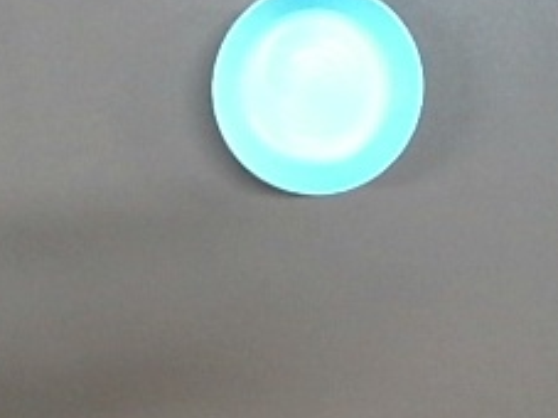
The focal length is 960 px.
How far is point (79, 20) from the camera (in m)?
0.578
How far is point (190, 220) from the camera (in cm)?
60.1
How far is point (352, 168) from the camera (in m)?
0.571
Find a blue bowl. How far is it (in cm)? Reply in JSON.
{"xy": [320, 84], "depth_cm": 58.2}
